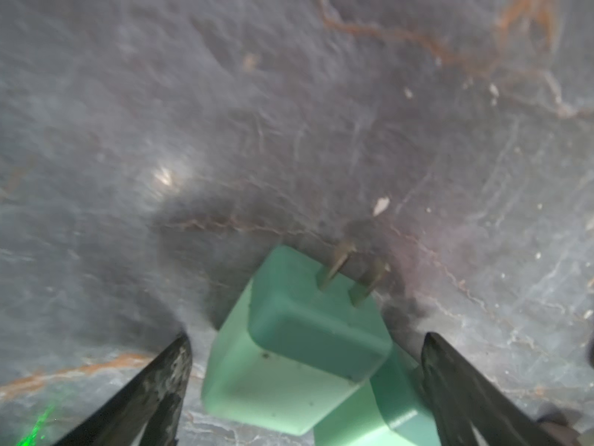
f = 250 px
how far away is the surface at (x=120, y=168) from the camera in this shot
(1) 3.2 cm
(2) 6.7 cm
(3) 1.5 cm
(2)

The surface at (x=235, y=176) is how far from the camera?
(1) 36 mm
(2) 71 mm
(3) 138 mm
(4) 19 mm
(2)

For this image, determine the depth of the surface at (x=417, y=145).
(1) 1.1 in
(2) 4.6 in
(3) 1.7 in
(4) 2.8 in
(4)

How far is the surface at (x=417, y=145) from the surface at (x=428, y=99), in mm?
12 mm.

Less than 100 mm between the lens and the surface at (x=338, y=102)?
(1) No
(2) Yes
(2)

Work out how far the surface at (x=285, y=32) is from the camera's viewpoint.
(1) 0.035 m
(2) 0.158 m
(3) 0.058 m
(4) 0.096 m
(3)

